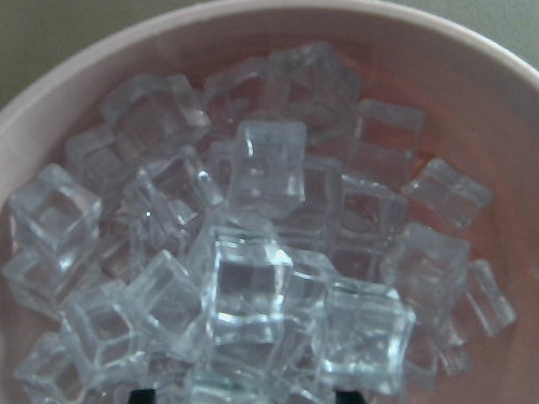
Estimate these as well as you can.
range to the ice at column 267, row 179: 148 mm
required jaw opening for the ice at column 267, row 179: 21 mm
